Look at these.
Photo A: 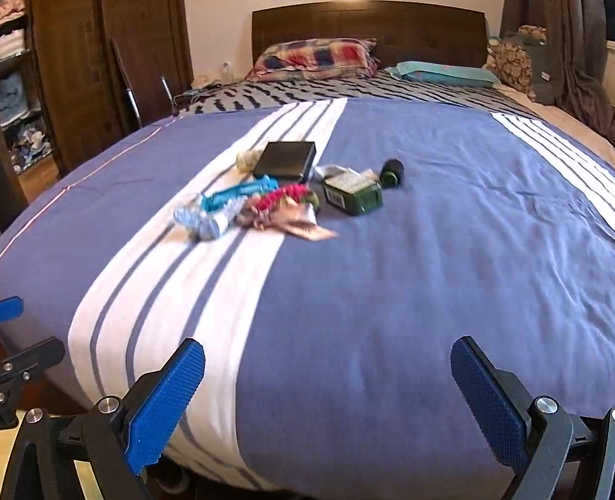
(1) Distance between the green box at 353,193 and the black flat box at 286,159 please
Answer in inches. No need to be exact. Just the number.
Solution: 5
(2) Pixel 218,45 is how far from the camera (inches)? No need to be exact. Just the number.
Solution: 70
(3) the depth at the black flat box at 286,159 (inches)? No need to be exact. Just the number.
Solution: 16
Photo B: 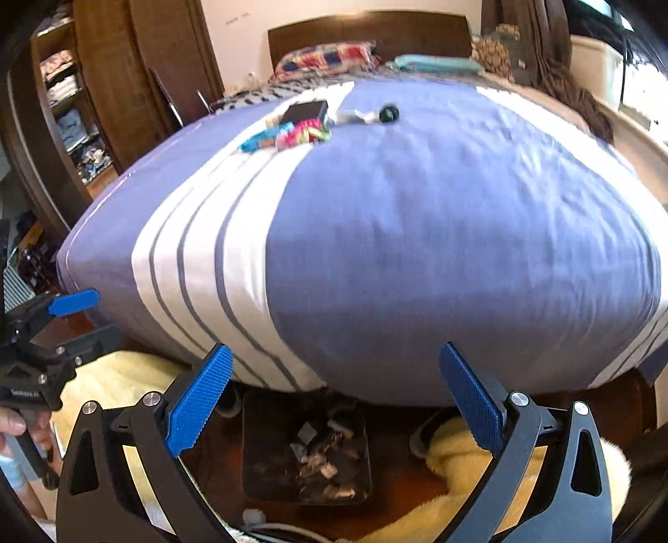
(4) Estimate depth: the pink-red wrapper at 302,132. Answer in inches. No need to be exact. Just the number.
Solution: 12
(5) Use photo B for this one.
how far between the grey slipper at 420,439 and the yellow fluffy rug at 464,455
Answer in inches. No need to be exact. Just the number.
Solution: 9
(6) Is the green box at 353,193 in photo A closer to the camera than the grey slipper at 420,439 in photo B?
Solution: yes
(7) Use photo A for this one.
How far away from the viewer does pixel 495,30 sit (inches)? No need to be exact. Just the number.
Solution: 50
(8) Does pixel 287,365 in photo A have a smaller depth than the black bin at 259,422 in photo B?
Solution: yes
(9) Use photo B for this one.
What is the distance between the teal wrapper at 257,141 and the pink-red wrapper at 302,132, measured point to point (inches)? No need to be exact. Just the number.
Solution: 3
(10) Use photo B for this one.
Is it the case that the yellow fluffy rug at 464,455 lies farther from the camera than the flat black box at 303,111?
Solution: no
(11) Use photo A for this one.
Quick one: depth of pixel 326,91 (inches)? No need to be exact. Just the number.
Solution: 43
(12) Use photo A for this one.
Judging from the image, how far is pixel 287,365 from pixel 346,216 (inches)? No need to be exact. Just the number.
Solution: 7
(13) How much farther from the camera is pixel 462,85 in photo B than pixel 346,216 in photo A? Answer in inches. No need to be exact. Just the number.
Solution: 15
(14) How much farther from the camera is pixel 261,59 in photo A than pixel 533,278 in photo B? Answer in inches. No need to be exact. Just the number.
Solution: 51
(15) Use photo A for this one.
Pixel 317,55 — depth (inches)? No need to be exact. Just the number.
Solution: 53
